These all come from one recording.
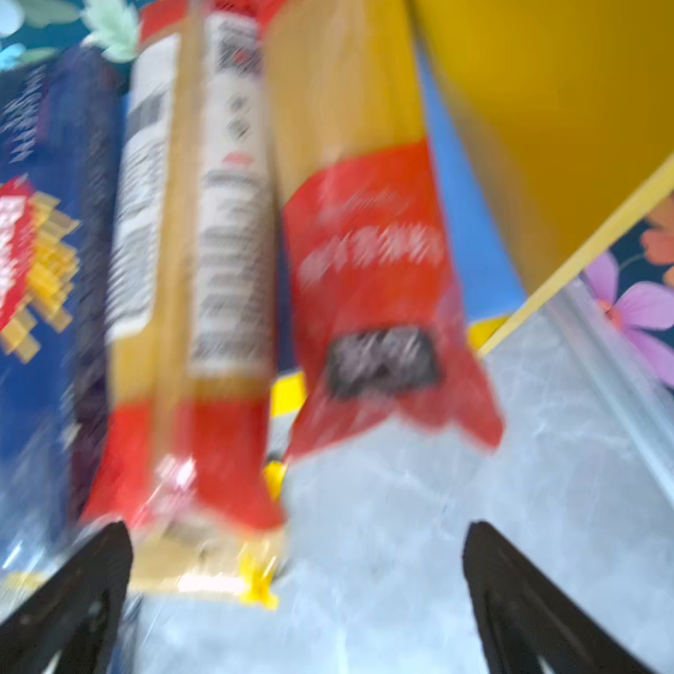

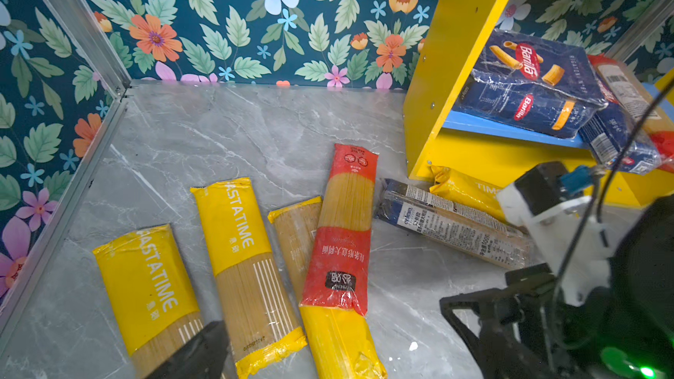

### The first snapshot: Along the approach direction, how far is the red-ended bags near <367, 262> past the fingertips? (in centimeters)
~6.3 centimeters

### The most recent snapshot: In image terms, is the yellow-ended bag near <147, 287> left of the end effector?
Yep

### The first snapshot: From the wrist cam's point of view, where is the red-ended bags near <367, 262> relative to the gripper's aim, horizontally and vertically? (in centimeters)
2.7 centimeters right / 4.7 centimeters up

